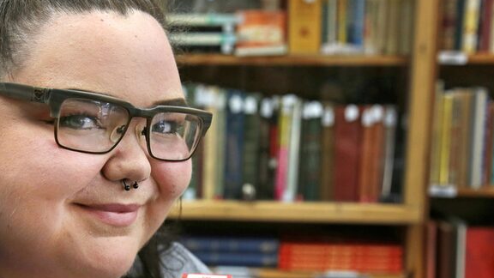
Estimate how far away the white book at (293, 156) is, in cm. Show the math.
Opposite edges: (299, 99), (289, 201)
Real size ≈ 35.8 cm
Size in pixels = sqrt((299 - 289)^2 + (201 - 99)^2) = 102 px
Focal length ≈ 670 px
Depth = focal length * real size / size in pixels = 670 * 35.8 / 102 = 235.2 cm
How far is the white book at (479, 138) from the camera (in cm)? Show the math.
Opposite edges: (480, 87), (475, 187)
Real size ≈ 34.1 cm
Size in pixels = sqrt((480 - 475)^2 + (187 - 87)^2) = 100 px
Depth = focal length * real size / size in pixels = 670 * 34.1 / 100 = 228.5 cm
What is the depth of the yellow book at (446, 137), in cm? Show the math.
Opposite edges: (449, 90), (443, 185)
Real size ≈ 32.5 cm
Size in pixels = sqrt((449 - 443)^2 + (185 - 90)^2) = 95 px
Depth = focal length * real size / size in pixels = 670 * 32.5 / 95 = 229.2 cm
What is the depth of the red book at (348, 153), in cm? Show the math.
Opposite edges: (348, 105), (346, 201)
Real size ≈ 33.5 cm
Size in pixels = sqrt((348 - 346)^2 + (201 - 105)^2) = 96 px
Depth = focal length * real size / size in pixels = 670 * 33.5 / 96 = 233.8 cm
